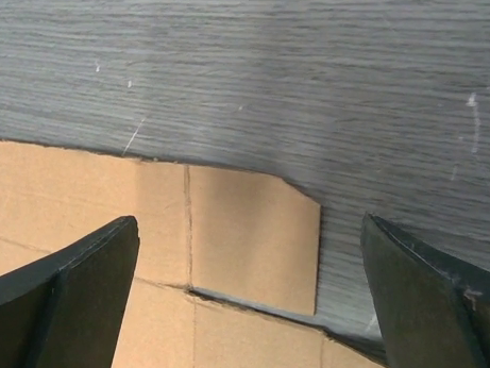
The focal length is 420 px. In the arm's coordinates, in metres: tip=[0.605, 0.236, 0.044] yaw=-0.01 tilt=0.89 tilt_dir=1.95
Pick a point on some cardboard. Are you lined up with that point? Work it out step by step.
Cardboard: at (234, 233)
Spot straight below the gripper: (266, 213)
Offset right in the picture ≈ -0.015 m
Offset up in the picture ≈ -0.010 m
Picture right, in the arm's axes = (cos(yaw), sin(yaw)) = (cos(-0.01), sin(-0.01)) = (1.000, -0.010)
Picture up, in the arm's axes = (-sin(yaw), cos(yaw)) = (0.010, 1.000)
Move = offset right × picture right + offset up × picture up = -0.015 × (1.000, -0.010) + (-0.010) × (0.010, 1.000) = (-0.015, -0.010) m
New position = tip + move = (0.605, 0.236) + (-0.015, -0.010) = (0.590, 0.226) m
Distance to move = √((-0.015)² + (-0.010)²) = 0.018 m
Lined up (within 0.02 m)? 0.018 < 0.02, so yes
